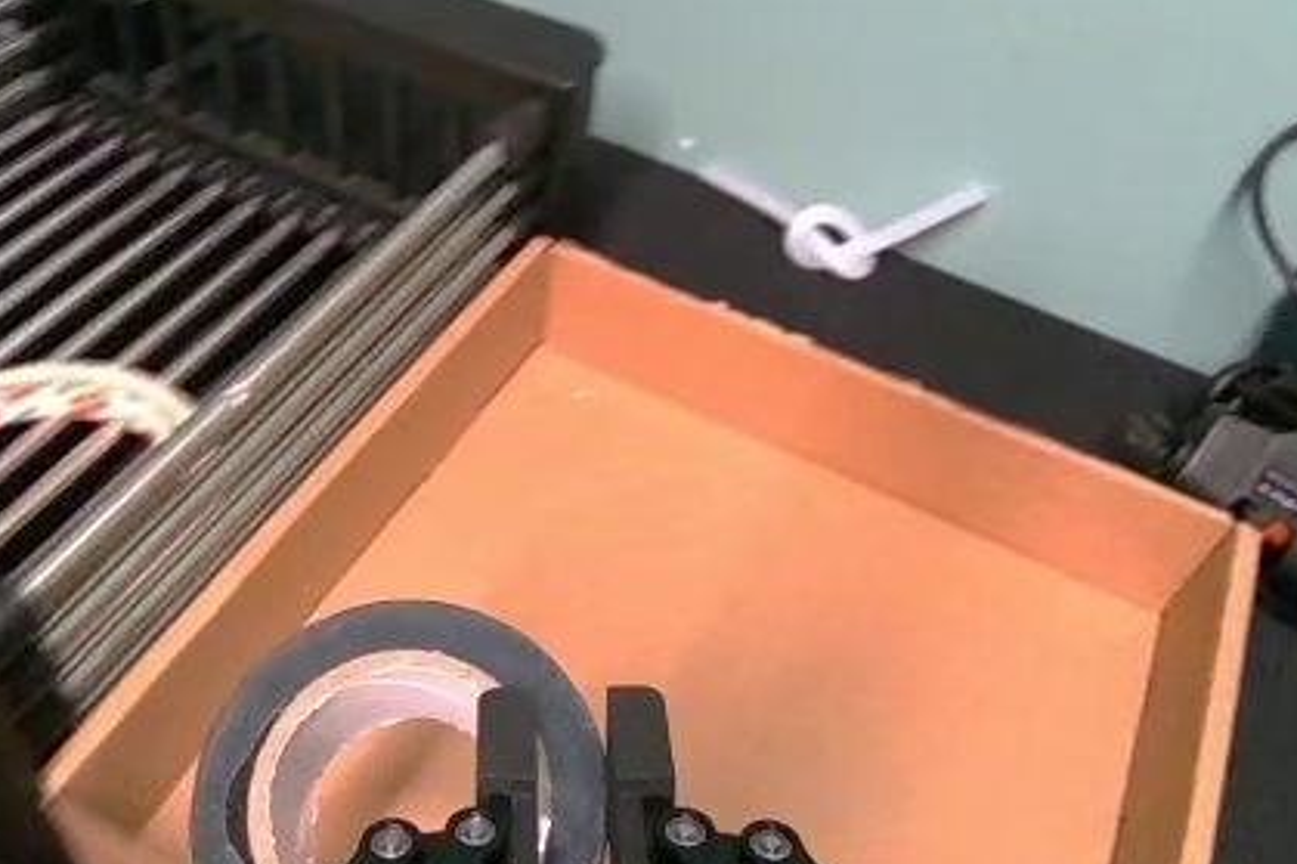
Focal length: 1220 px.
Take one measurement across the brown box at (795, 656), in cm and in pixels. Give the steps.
Actual size ≈ 21.6 cm
Edges: (224, 571), (1231, 722)
Apparent size = √((1231 − 224)² + (722 − 571)²) = 1018 px
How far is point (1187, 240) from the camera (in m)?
0.366
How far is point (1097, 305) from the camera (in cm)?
39.6
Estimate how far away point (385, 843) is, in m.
0.149
